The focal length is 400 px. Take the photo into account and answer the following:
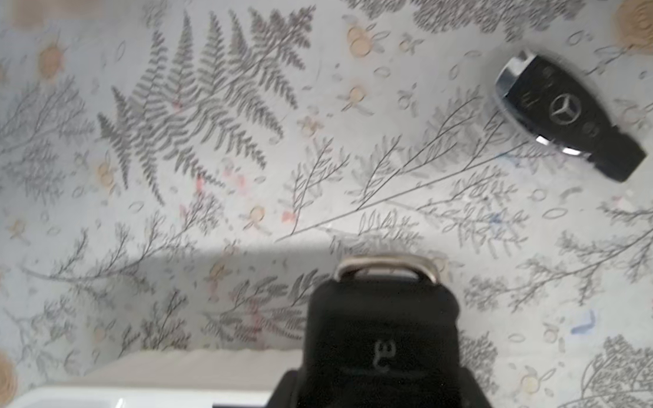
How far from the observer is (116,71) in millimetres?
265

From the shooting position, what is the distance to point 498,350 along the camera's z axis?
204 millimetres

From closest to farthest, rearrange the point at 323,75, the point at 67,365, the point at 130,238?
the point at 323,75 → the point at 130,238 → the point at 67,365

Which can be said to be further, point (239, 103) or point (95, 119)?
point (95, 119)

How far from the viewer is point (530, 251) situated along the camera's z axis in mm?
194

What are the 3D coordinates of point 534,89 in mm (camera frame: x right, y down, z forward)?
(99, -50, 173)

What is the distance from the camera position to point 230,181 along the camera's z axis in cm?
24.6

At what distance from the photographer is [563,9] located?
17.6cm

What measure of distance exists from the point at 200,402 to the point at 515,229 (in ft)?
0.54

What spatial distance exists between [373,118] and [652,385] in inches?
7.31

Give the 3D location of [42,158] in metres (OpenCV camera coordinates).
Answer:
(-0.188, -0.030, 0.290)

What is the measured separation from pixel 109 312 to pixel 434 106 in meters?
0.24

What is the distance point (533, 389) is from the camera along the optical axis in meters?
0.20

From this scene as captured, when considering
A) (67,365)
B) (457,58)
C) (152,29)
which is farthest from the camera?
(67,365)

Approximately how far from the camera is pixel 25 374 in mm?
312

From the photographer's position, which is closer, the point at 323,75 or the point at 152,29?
the point at 323,75

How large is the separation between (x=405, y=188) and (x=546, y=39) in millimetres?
100

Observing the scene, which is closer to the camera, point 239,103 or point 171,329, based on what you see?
point 239,103

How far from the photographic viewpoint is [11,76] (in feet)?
0.96

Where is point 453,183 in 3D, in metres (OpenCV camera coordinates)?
(0.068, -0.010, 0.203)

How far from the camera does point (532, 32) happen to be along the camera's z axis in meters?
0.18

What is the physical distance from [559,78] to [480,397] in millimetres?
147

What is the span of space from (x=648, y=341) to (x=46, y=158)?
1.214ft
